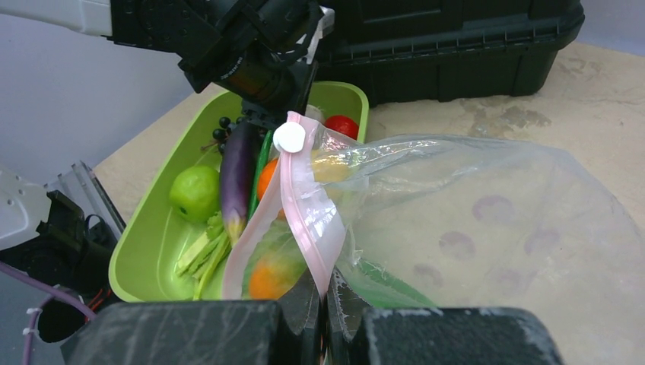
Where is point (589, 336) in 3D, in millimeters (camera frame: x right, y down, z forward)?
(240, 138, 300)

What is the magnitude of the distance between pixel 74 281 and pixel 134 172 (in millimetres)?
250

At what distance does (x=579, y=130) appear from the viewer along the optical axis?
43.3 cm

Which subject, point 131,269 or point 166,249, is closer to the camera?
point 131,269

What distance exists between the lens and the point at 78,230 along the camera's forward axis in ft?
1.334

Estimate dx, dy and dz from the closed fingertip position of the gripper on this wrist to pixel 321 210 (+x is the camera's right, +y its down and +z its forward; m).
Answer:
(0.000, -0.027, -0.021)

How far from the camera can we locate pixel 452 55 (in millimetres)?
422

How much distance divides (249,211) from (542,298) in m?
0.335

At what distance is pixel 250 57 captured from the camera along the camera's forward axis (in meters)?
0.292

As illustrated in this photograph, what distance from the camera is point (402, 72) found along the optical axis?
470 millimetres

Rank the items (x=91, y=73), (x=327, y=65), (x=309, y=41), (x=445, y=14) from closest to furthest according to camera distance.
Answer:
(x=309, y=41), (x=445, y=14), (x=327, y=65), (x=91, y=73)

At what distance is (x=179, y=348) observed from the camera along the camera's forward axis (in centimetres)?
3.0

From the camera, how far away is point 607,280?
320mm

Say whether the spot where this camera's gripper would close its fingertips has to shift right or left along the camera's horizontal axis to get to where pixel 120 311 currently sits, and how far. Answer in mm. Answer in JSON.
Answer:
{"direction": "left", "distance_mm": 19}

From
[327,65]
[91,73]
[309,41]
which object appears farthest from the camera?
[91,73]

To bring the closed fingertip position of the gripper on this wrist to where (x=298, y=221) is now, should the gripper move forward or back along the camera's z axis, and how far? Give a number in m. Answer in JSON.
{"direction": "back", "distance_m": 0.028}

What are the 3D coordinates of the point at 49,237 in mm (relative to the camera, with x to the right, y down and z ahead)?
(-306, 56, 358)

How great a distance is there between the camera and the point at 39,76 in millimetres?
547

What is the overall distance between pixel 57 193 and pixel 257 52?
31.0 cm

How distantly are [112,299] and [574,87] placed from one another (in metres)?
0.719

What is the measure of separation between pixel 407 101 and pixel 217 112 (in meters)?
0.310

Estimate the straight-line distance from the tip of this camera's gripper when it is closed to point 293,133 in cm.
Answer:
6.8

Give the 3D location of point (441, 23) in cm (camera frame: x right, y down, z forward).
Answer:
(14.0, -20.3, 40.6)

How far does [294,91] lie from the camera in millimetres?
375

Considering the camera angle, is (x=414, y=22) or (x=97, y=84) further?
(x=97, y=84)

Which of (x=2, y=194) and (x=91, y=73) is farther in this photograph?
(x=91, y=73)

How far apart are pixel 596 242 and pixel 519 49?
0.793 ft
